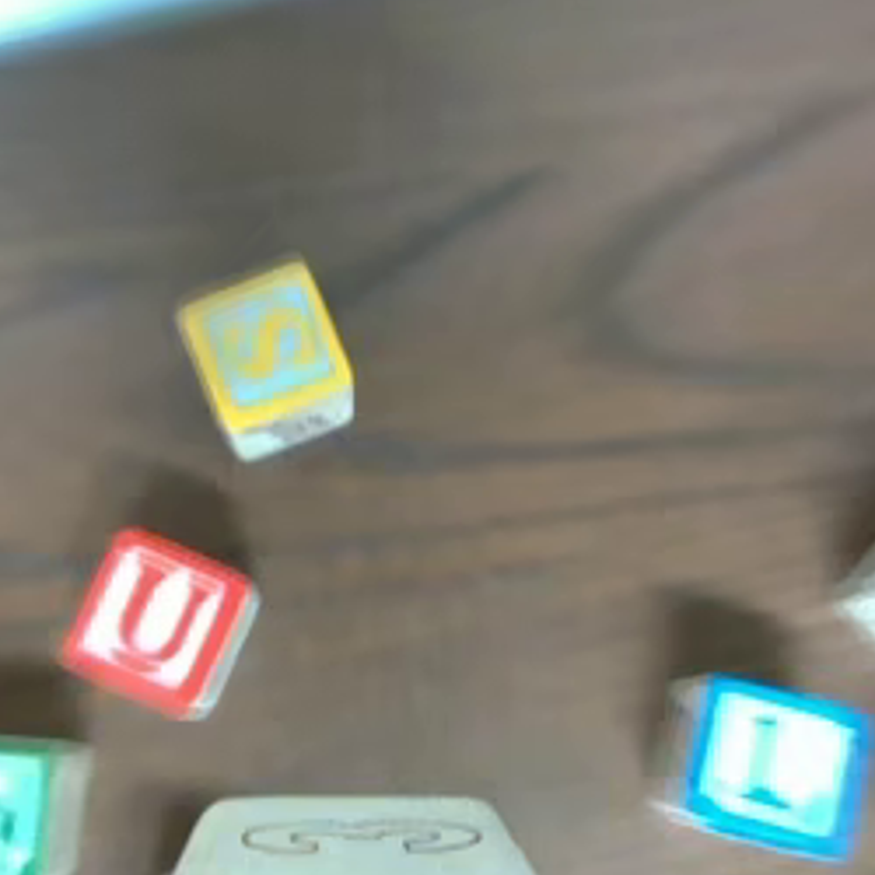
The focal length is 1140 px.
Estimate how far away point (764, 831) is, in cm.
22.8
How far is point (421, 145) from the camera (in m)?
0.284
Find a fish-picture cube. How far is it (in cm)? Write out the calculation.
Position in the image: (253, 323)
Edge pixels: (238, 281), (303, 443)
Size in pixels = √((303 − 238)² + (443 − 281)²) = 175 px
Physical size ≈ 3.9 cm
Depth = focal length × physical size ÷ size in pixels = 1140 × 3.9 ÷ 175 = 25.4 cm
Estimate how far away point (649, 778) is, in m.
0.261
